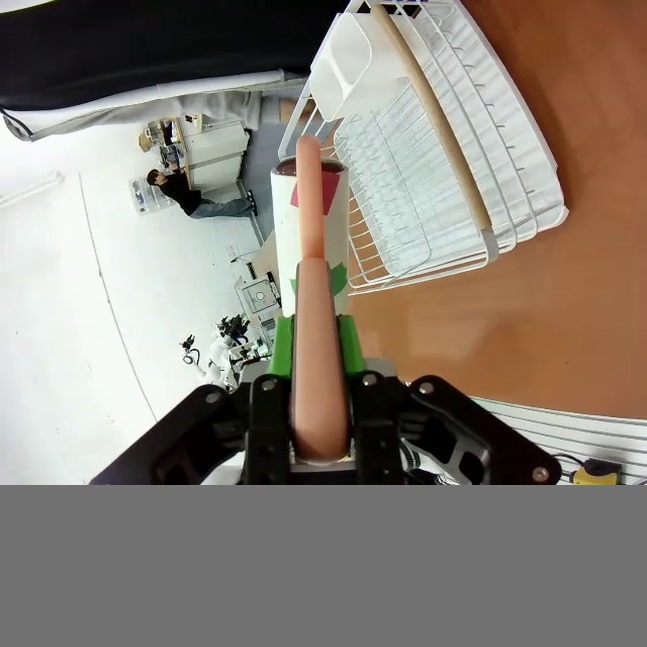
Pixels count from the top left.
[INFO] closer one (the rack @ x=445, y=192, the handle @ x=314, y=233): The handle
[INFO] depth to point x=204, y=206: 5.28m
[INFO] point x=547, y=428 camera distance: 0.43m
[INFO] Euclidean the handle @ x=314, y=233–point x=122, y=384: 5.07m
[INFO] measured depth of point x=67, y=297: 3.94m
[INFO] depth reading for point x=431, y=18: 0.34m
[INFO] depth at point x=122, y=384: 4.09m
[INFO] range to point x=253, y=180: 5.27m
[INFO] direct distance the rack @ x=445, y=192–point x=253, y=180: 5.00m
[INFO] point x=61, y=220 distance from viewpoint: 4.04m
